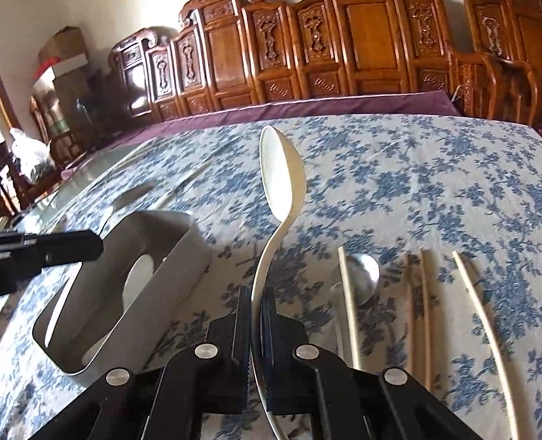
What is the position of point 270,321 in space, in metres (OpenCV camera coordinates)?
(0.000, 0.036, 0.095)

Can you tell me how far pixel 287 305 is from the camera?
0.780ft

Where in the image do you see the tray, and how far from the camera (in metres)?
(184,266), 0.262 metres

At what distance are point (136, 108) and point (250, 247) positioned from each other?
1.752 m

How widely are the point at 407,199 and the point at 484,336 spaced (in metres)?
0.191

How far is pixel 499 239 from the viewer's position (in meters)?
0.226

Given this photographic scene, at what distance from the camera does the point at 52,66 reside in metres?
1.266

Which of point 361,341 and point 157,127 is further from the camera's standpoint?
point 157,127

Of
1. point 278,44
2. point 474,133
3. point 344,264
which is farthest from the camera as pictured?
point 278,44

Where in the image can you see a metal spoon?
[363,275]

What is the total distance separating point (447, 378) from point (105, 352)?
0.254 meters

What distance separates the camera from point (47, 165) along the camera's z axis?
56.69 inches

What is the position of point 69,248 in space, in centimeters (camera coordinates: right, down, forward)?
(-11.6, 1.6, 13.3)

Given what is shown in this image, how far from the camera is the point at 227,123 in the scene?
1.126 meters

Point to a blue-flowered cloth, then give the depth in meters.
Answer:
(464, 192), 0.295 meters

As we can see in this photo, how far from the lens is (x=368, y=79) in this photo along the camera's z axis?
40.88 inches

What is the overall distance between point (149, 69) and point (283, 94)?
900 millimetres

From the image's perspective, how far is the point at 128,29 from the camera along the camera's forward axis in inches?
53.59

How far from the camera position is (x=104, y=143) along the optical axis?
5.135ft

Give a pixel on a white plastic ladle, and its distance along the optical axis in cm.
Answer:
(280,183), 14.6 cm

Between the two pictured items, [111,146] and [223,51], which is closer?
[223,51]
